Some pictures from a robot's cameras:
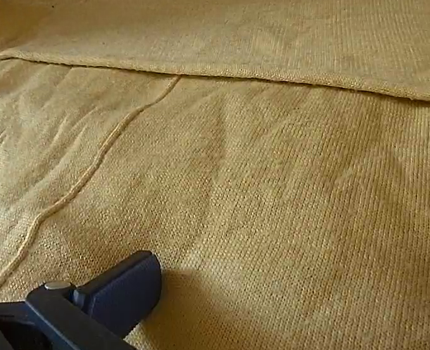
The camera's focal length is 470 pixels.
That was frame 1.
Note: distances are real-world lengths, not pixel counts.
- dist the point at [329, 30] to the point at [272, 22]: 32 mm
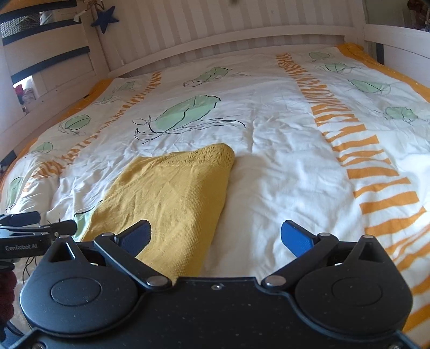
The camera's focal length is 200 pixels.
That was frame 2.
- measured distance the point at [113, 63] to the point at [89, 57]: 222 mm
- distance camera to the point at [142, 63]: 1184 mm
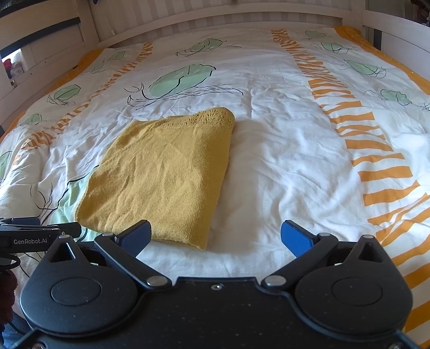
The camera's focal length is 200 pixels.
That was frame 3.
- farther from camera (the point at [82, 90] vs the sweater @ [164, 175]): the point at [82, 90]
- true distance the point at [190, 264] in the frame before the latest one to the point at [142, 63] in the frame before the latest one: 1436 mm
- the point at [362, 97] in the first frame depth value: 176 mm
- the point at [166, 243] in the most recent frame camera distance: 187 mm
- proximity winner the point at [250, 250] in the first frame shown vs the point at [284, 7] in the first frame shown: the point at [250, 250] in the first frame shown
